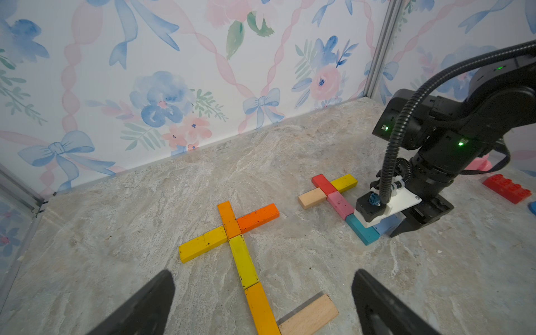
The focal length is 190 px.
the red block @ (321, 182) left or right of hand: right
depth reading for the orange stem block @ (260, 307) (inches): 11
Tool tip up/down in camera frame to the orange stem block @ (260, 307): down
the yellow block @ (345, 182) forward offset from the fingertips along the gripper's pointing direction (inches): 13
the bare-wood block @ (311, 198) left-right offset from the jaws (inches; count right as positive): +4
the yellow-green stem block @ (243, 260)/the orange top block @ (229, 218) closer to jaws: yellow-green stem block
the yellow block @ (345, 182) lateral displacement from the jaws (inches; positive means right): +8
